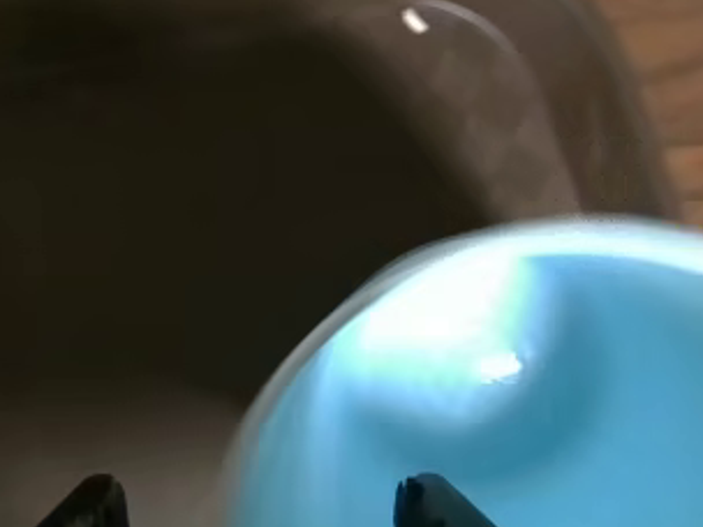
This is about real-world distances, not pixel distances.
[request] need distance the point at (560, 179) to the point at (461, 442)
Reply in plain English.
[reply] Just about 8.1 cm.
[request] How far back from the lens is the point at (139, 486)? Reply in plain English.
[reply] It's 14.8 cm away.
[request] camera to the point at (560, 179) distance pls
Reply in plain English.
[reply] Roughly 19.1 cm.
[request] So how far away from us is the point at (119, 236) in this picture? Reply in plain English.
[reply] It's about 15.3 cm away.
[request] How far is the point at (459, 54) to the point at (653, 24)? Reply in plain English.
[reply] Roughly 6.2 cm in a straight line.
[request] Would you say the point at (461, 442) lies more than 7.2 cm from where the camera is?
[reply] yes
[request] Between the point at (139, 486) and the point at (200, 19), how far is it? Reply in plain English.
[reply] Roughly 10.2 cm.
